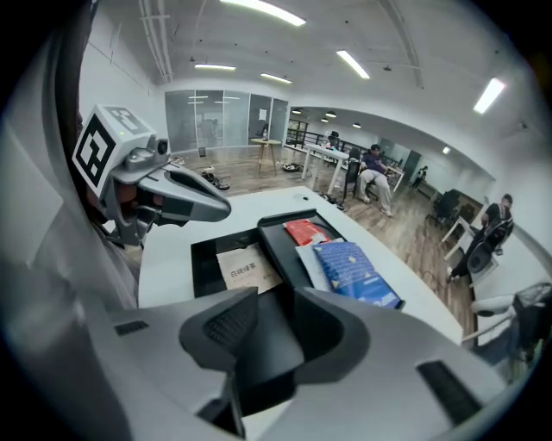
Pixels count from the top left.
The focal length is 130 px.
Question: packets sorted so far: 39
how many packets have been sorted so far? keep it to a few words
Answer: 39 packets

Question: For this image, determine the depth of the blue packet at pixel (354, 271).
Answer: Around 6.1 in.

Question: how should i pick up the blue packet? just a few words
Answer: gently pinch it by an edge

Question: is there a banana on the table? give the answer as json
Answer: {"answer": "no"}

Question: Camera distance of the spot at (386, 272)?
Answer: Around 10.1 in.

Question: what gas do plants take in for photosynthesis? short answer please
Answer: carbon dioxide

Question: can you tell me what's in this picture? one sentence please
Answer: a fisheye view of a gripper over a white table with a black tray and some colourful packets, in a big room where a couple of people are in the background.

